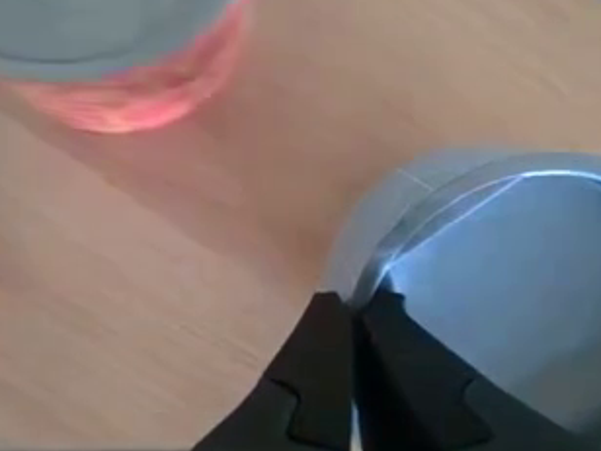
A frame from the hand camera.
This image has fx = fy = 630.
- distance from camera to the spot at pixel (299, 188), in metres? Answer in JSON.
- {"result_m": 0.152}
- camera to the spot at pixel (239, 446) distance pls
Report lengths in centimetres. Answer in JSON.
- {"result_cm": 6.1}
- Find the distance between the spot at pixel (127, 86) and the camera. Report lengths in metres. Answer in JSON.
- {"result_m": 0.102}
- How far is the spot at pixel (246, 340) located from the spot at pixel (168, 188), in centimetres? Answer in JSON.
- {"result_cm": 4.0}
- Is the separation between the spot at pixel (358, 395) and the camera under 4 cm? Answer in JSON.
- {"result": false}
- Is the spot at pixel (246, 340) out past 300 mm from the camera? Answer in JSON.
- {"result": false}
